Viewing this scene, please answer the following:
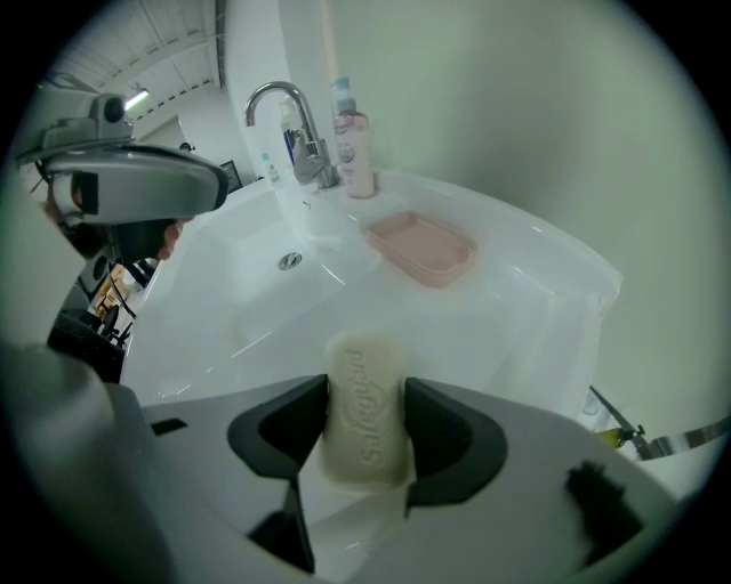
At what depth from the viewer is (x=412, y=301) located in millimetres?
150

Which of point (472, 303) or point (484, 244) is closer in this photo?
point (472, 303)

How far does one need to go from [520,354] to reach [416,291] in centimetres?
10.2

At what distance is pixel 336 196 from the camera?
30.3 cm

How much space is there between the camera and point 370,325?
0.449 feet

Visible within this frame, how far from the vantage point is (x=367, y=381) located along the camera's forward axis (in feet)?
0.29

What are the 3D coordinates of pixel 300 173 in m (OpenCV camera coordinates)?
(-0.128, -0.233, 0.283)

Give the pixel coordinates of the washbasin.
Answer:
(537, 268)

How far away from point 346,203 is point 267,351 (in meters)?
0.26

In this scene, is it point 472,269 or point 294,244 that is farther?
point 294,244

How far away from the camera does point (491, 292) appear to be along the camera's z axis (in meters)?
0.14

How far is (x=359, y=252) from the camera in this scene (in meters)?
0.24

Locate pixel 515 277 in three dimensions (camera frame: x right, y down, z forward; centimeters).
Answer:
(15.3, -1.6, 14.4)

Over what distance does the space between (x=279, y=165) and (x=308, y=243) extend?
43.1 cm

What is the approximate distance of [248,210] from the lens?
19.79 inches

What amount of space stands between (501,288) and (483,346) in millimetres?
68

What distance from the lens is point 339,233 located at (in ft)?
0.92

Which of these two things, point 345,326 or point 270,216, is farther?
point 270,216
